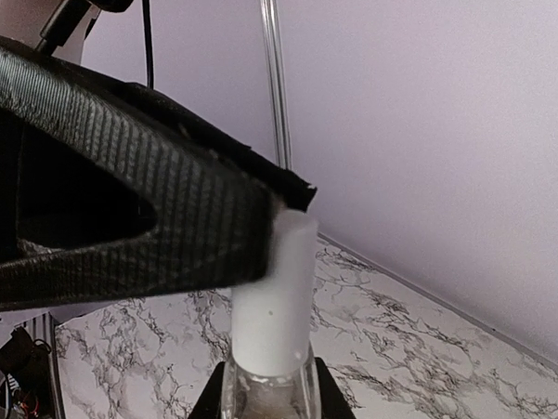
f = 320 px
In this picture, how far from the camera is the surface at x=207, y=136? Use cm. Just the number. 8.2
In this picture, how far from the camera is the surface at x=527, y=147? Use cm. Just the number. 38.2
In this picture, how far from the camera is the surface at x=318, y=186? Use cm. Just the number. 83.5
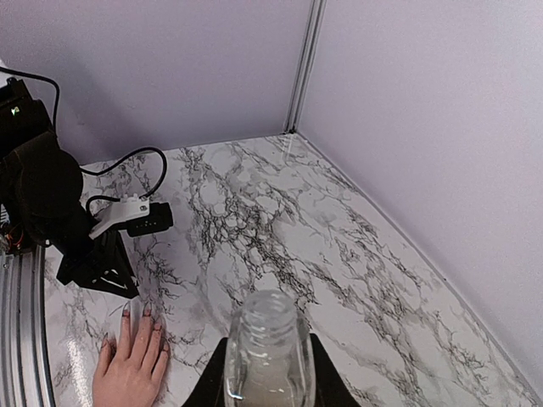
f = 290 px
In this picture, how far from the camera is the surface at x=466, y=210? Use cm. Just the number. 47.9
In this picture, how far from the camera is the surface at x=280, y=375? Use cm. Just the number. 6.9
In this picture, how far from the camera is the surface at x=102, y=103? Use cm. Just the number. 60.6
